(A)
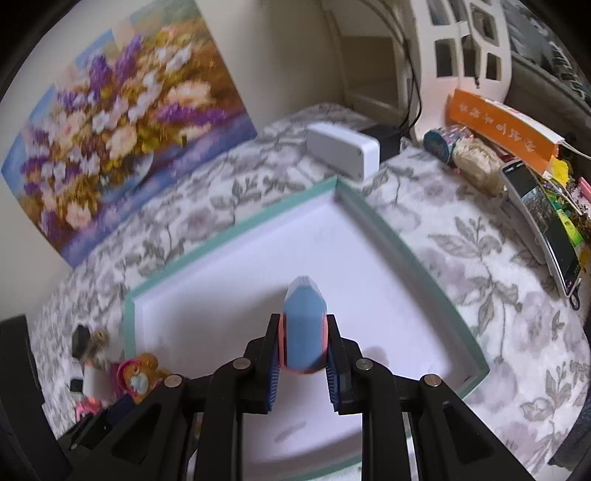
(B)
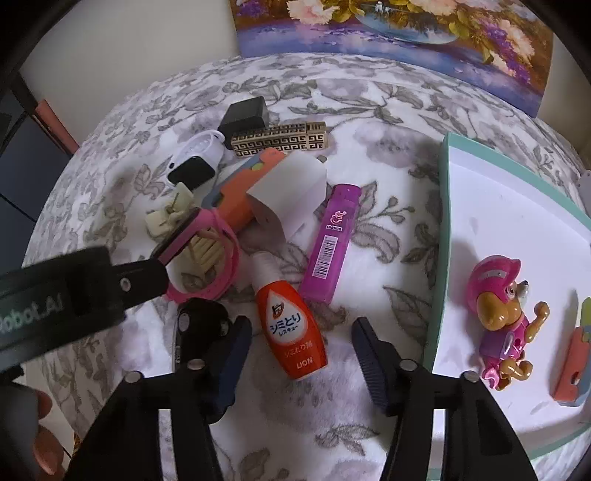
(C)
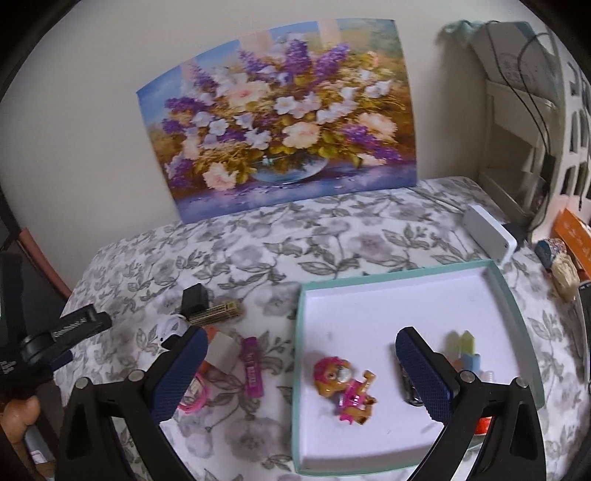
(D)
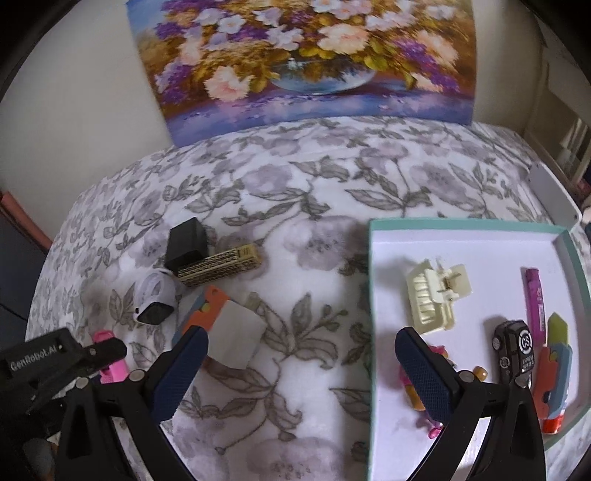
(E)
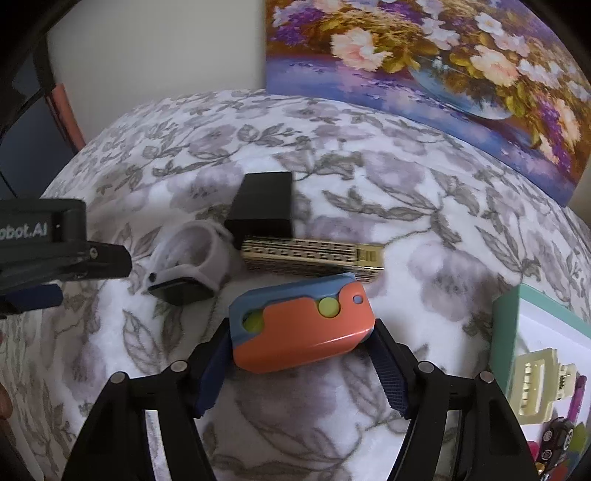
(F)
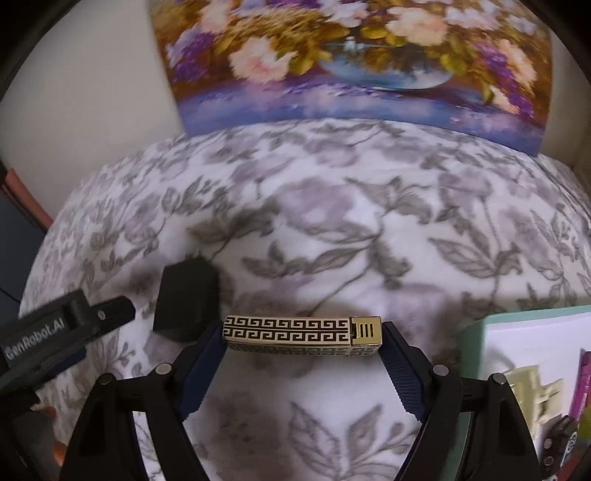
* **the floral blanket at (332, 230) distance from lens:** 0.161 metres
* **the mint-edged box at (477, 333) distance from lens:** 0.086 metres
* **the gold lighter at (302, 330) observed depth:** 0.100 metres
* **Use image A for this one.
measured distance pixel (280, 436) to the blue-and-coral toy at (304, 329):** 0.111 metres
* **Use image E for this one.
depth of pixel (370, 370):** 0.106 metres
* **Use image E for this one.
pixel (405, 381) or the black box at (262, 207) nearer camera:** Pixel (405, 381)
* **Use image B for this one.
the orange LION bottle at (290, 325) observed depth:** 0.107 metres
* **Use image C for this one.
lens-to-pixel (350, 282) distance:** 0.281 metres
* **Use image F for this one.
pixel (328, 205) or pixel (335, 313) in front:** Pixel (335, 313)
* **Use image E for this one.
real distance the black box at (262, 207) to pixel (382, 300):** 0.088 metres
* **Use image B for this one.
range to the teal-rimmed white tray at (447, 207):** 0.109 metres
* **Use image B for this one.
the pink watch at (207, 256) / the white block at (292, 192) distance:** 0.076 metres
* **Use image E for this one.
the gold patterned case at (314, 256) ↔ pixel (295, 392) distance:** 0.072 metres
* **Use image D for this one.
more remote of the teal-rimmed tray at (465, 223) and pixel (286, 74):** Pixel (286, 74)
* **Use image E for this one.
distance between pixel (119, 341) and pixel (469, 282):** 0.245 metres
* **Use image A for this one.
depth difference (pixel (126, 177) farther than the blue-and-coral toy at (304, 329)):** 0.231 metres
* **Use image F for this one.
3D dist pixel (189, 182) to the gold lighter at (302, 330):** 0.215 metres
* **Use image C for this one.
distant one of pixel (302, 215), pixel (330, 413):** Pixel (302, 215)
